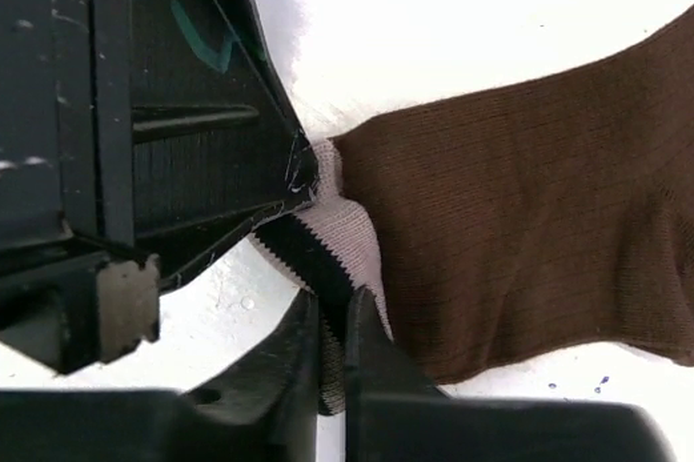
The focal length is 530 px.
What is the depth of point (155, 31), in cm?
8.0
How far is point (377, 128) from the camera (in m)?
0.147
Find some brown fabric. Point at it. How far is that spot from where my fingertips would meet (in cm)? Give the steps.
Where the fingertips would meet: pixel (337, 300), depth: about 14.9 cm
Brown fabric: pixel (586, 204), depth: about 15.3 cm
Forward = object depth - fingertip depth = 15.3 - 14.9 = 0.4 cm
Right of the fingertips: about 7.3 cm
Down from the fingertips: about -2.8 cm
Total distance = sqrt(forward^2 + right^2 + down^2) = sqrt(0.4^2 + 7.3^2 + (-2.8)^2) = 7.8 cm
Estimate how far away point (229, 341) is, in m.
0.157
